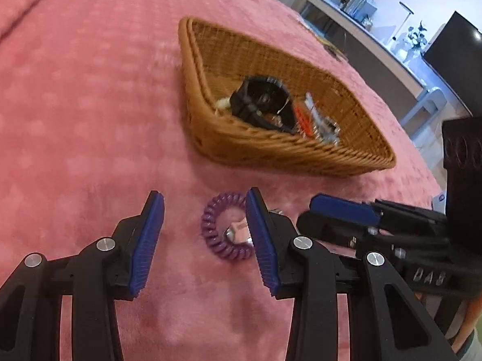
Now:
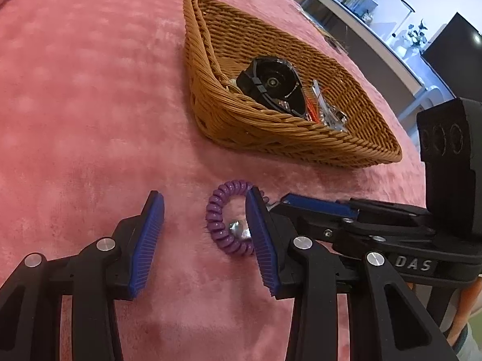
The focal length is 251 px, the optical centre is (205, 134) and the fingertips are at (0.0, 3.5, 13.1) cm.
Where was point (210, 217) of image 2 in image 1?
[205, 226]
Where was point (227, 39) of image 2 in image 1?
[222, 58]
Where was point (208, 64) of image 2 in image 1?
[198, 90]
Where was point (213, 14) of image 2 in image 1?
[207, 36]
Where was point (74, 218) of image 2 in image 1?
[85, 227]
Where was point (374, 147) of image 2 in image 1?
[364, 155]
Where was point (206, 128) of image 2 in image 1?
[201, 145]
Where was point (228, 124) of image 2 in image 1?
[220, 142]
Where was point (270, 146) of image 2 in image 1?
[262, 159]
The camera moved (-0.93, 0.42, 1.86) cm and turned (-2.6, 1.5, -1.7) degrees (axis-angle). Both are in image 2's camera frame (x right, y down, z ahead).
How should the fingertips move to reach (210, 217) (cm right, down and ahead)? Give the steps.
Same point in image 1: (205, 226)
Lens distortion: small
Without the rotation = (205, 226) rotated by (2.6, -1.5, 1.7) degrees = (196, 213)
Parallax in x = 196 − 210 = -14 px
Pixels from centre = 196 − 205 = -9 px
Depth = (focal length × move right − pixels from centre × move ahead) / parallax = (251 × (-0.93) − (-9) × 1.86) / (-14) = (-233.43 − (-16.74)) / (-14) = -216.69 / (-14) = 15.5 cm
Right of the camera ≈ 0.3 cm
Down from the camera ≈ 5.3 cm
From the fingertips = (right, down, depth) − fingertips = (0.3, 5.3, 15.5) − (0.0, 3.5, 13.1) = (0.3, 1.8, 2.4) cm
Would closing now pinch that exact spot? no
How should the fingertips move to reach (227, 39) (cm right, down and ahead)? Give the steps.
Same point in image 1: (222, 58)
Lens distortion: small
Without the rotation = (222, 58) rotated by (2.6, -1.5, 1.7) degrees = (218, 46)
Parallax in x = 218 − 227 = -9 px, too small to triangulate
Depth ≈ 28.2 cm
Right of the camera ≈ 2.6 cm
Down from the camera ≈ -11.3 cm
From the fingertips = (right, down, depth) − fingertips = (2.6, -11.3, 28.2) − (0.0, 3.5, 13.1) = (2.6, -14.8, 15.1) cm
Would closing now pinch that exact spot? no
